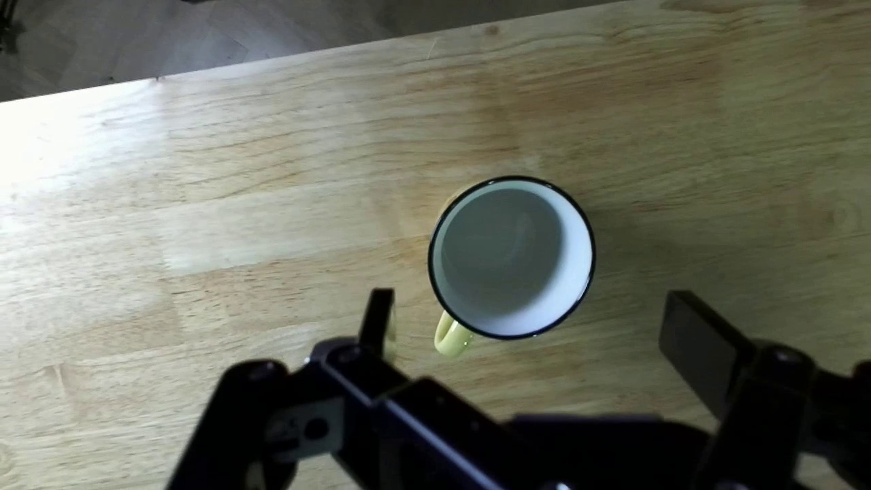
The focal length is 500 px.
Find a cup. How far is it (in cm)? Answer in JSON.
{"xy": [512, 247], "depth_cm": 36.9}
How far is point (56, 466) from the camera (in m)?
0.390
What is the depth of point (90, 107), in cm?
34.2
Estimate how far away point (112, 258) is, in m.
0.362
